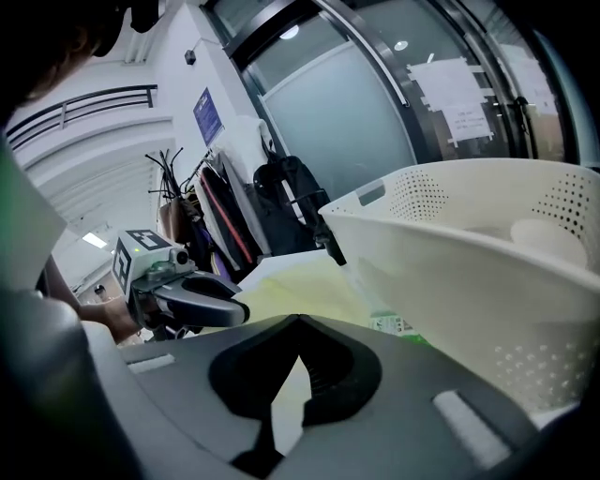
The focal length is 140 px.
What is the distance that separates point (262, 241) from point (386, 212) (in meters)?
0.619

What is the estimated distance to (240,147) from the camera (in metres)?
0.685

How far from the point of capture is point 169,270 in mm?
136

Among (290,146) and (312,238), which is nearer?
(312,238)

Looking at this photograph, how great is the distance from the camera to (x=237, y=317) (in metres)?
0.124

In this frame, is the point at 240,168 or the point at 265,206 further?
the point at 240,168

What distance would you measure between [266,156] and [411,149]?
2.975 ft

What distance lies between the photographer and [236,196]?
693mm

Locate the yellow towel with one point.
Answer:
(290,285)

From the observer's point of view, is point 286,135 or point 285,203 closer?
point 285,203

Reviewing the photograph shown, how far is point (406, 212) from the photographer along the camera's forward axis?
0.281m

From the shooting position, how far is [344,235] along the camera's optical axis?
201 millimetres

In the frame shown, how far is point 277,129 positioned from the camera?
1009mm

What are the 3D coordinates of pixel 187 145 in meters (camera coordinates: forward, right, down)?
(1.086, -1.185, -1.036)

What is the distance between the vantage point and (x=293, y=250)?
587mm

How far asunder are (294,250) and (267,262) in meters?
0.122

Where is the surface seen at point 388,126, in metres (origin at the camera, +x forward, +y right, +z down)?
(0.682, 0.578, -0.772)

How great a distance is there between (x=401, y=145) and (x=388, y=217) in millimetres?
871
